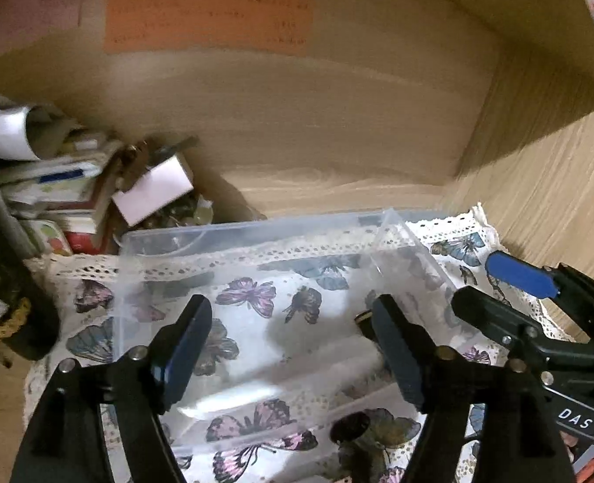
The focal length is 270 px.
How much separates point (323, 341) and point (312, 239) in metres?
0.12

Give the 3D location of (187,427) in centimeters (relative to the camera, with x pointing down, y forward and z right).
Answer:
(13.7, 15.1, -7.9)

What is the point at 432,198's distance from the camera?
45.0 cm

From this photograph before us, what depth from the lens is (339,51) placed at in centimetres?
23.4

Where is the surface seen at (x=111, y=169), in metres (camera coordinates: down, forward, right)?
(-0.062, 0.190, -0.164)

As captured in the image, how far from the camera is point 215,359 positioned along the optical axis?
19.8cm

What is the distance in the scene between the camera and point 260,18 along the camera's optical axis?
18.9 centimetres

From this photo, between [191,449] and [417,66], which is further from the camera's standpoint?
[417,66]

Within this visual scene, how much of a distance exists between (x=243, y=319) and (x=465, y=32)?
45.3cm

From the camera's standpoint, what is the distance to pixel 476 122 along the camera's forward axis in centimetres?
34.8

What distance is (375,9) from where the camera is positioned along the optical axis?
202 millimetres

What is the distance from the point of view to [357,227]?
0.28m

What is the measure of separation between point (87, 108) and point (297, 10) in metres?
0.24

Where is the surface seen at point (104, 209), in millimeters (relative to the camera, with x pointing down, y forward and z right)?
(-26, 191, -168)

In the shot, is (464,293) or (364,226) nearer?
(464,293)

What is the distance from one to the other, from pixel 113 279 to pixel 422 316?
31.7 cm

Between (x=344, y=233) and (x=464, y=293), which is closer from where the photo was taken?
(x=464, y=293)

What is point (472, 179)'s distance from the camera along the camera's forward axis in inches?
15.07

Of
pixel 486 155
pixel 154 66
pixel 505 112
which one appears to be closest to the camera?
pixel 154 66

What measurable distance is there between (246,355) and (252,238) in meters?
0.10

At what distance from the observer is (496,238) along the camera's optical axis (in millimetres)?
333

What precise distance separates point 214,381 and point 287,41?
12.45 inches

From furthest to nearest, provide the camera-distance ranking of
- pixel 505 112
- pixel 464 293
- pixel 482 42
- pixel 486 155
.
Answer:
pixel 486 155 > pixel 505 112 > pixel 482 42 > pixel 464 293
